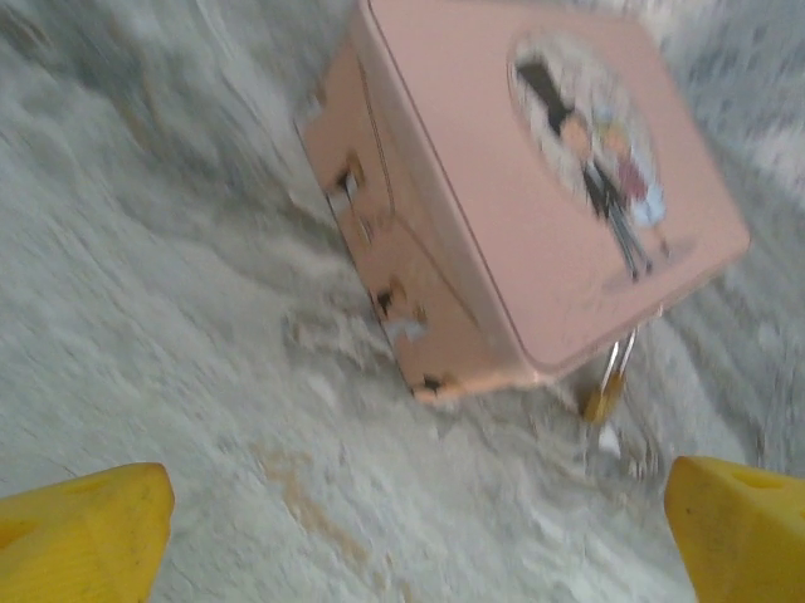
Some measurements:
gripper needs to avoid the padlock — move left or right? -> left
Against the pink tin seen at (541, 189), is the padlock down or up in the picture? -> down
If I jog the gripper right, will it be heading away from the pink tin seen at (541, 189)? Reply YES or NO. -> NO.
